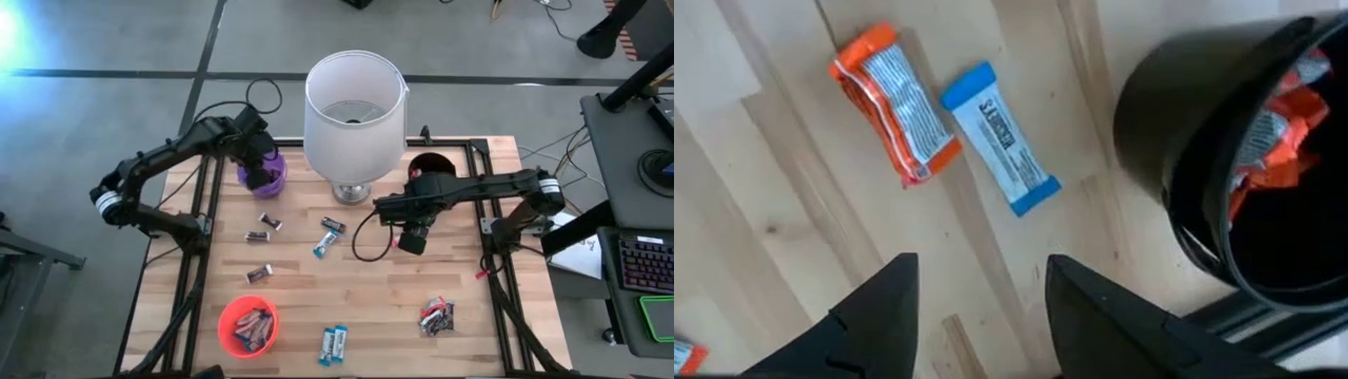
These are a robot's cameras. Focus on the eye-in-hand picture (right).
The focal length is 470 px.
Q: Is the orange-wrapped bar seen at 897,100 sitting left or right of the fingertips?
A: left
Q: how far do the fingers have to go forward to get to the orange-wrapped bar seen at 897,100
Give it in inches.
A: 6.1 in
